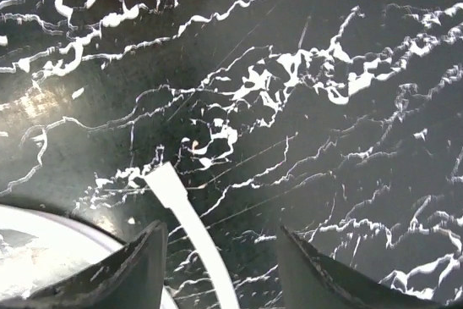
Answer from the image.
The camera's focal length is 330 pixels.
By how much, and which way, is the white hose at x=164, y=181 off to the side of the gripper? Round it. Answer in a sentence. Taken left-right from the claw, the white hose at x=164, y=181 is located 5 cm to the left.
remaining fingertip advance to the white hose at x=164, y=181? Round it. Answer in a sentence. Projected onto the approach axis, the distance from the fingertips to the white hose at x=164, y=181 comes to 9 cm.
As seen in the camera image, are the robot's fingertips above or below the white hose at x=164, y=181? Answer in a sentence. The robot's fingertips appear below the white hose at x=164, y=181 in the camera image.
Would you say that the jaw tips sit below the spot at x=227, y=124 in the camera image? Yes.
